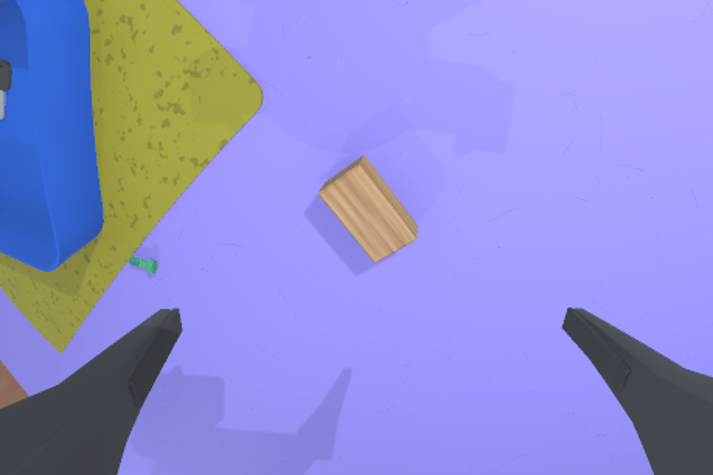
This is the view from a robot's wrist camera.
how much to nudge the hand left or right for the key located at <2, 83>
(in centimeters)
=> Roughly 26.7 centimeters left for the key located at <2, 83>.
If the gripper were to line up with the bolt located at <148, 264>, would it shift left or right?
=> I'd say left.
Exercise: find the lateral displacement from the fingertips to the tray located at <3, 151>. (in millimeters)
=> My estimate is 292 millimeters left.
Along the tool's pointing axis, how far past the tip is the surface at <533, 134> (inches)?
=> Something like 4.0 inches.
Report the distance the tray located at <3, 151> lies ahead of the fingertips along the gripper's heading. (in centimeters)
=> I'd say 19.5 centimeters.
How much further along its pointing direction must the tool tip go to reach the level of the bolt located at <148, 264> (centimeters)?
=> 16.9 centimeters from the fingertips.
